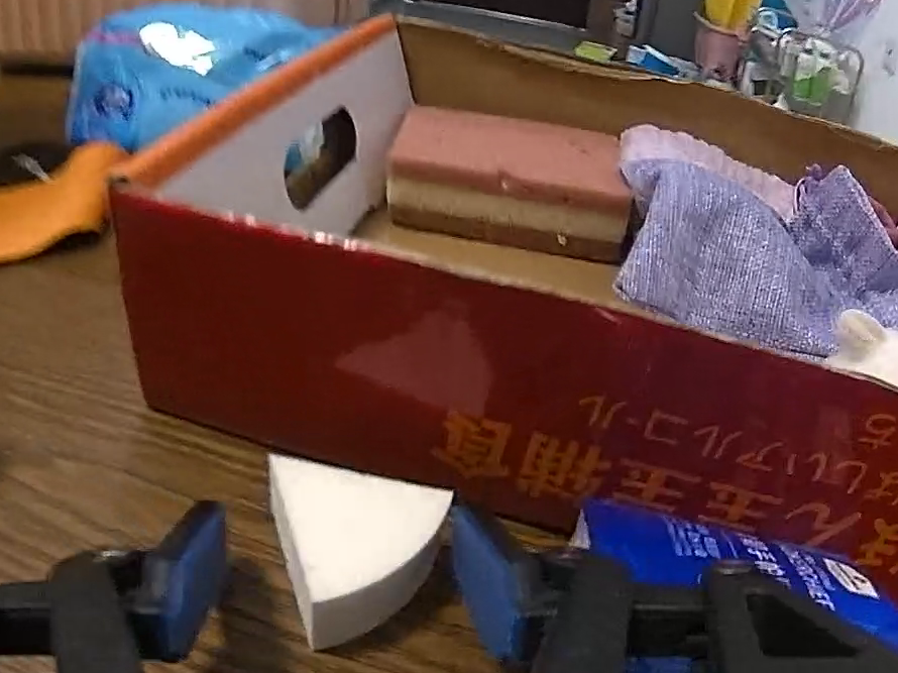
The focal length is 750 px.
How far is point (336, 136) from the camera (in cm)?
28.7
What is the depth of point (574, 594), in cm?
8.7
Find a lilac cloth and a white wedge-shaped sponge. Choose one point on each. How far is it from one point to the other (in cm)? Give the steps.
Lilac cloth: pixel (734, 250), depth ≈ 23.5 cm
White wedge-shaped sponge: pixel (355, 548), depth ≈ 15.4 cm
Difference across the image ≈ 15.3 cm
Depth difference = 23.5 - 15.4 = 8.1 cm
Distance = √(difference across the image² + depth difference²) = √(15.3² + 8.1²) = 17.3 cm
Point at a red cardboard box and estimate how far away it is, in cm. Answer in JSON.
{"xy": [441, 341], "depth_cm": 16.2}
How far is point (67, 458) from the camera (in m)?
0.196
